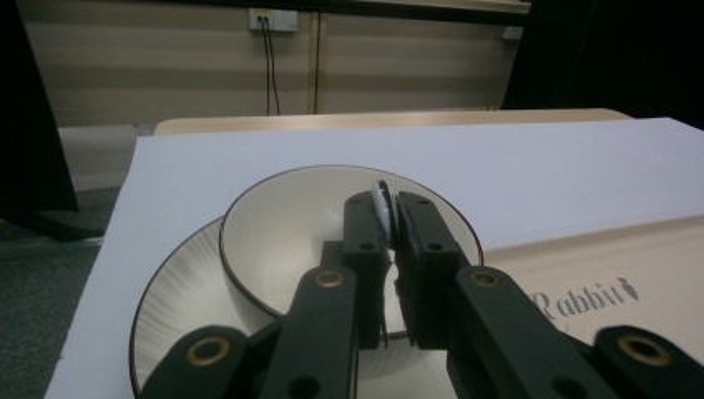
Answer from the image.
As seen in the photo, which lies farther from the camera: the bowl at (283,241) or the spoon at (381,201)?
The bowl, it's more distant.

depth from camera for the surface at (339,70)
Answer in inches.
Somewhere near 57.7 in.

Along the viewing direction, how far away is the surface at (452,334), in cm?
I'd estimate 7.7 cm.

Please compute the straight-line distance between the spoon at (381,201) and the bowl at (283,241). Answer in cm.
Best guess: 10.5 cm.

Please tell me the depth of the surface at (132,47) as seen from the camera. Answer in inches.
Approximately 45.5 in.

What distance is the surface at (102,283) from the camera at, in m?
It's roughly 0.215 m from the lens.

